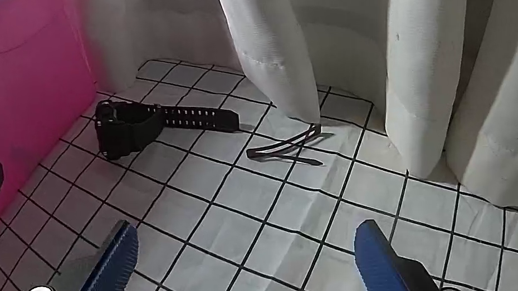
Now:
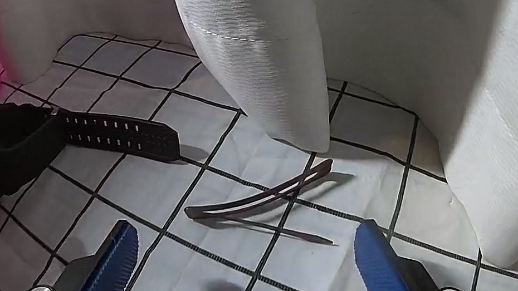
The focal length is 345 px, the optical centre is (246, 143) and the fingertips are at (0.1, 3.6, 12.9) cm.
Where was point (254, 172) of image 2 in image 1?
[280, 134]
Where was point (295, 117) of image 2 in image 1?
[301, 103]
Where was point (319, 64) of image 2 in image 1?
[311, 75]
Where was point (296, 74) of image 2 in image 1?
[300, 81]
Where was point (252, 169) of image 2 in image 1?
[279, 133]
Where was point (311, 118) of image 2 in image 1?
[309, 105]
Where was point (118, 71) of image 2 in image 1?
[190, 84]
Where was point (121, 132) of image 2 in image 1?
[202, 116]
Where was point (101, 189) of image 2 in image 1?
[192, 148]
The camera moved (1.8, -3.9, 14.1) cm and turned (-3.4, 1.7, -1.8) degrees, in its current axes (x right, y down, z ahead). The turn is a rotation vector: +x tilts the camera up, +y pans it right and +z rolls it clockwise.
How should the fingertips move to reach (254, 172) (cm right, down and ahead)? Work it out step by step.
Same point in image 1: (280, 134)
Lens distortion: small
Without the rotation = (280, 134) rotated by (3.4, -1.7, 1.8) degrees = (270, 114)
Disparity in y = 114 - 172 = -58 px
Pixels from centre = 114 - 143 = -29 px
Depth = (focal length × move down - pixels from centre × move ahead) / disparity = (345 × (-3.9) - (-29) × 14.1) / (-58) = (-1345.5 - (-408.9)) / (-58) = -936.6 / (-58) = 16.1 cm
Right of the camera = (x - centre x) × depth / focal length = (254 - 246) × 16.1 / 345 = 0.4 cm
Down from the camera = (y - centre y) × depth / focal length = (172 - 143) × 16.1 / 345 = 1.4 cm
Offset = (right, down, depth) - fingertips = (0.4, 1.4, 16.1) - (0.1, 3.6, 12.9) = (0.3, -2.2, 3.2) cm
Between the fingers? no
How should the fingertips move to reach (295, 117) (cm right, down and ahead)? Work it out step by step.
Same point in image 1: (301, 103)
Lens distortion: small
Without the rotation = (301, 103) rotated by (3.4, -1.7, 1.8) degrees = (293, 84)
Disparity in y = 84 - 117 = -33 px
Pixels from centre = 84 - 143 = -59 px
Depth = (focal length × move down - pixels from centre × move ahead) / disparity = (345 × (-3.9) - (-59) × 14.1) / (-33) = (-1345.5 - (-831.9)) / (-33) = -513.6 / (-33) = 15.6 cm
Right of the camera = (x - centre x) × depth / focal length = (295 - 246) × 15.6 / 345 = 2.2 cm
Down from the camera = (y - centre y) × depth / focal length = (117 - 143) × 15.6 / 345 = -1.2 cm
Offset = (right, down, depth) - fingertips = (2.2, -1.2, 15.6) - (0.1, 3.6, 12.9) = (2.1, -4.8, 2.7) cm
Between the fingers? no
